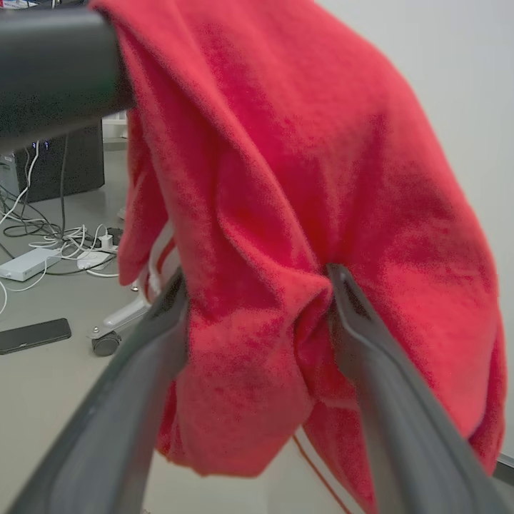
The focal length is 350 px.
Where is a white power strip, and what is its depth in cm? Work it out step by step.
Position in the image: (28, 265)
Opposite edges: (2, 277), (59, 250)
Size in the image = sqrt((59 - 2)^2 + (277 - 250)^2) = 63 px
Real size ≈ 20.1 cm
Distance from the camera = focal length * real size / size in the image = 350 * 20.1 / 63 = 111.7 cm
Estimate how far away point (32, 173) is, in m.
1.654
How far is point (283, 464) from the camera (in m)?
0.654
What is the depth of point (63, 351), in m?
0.845
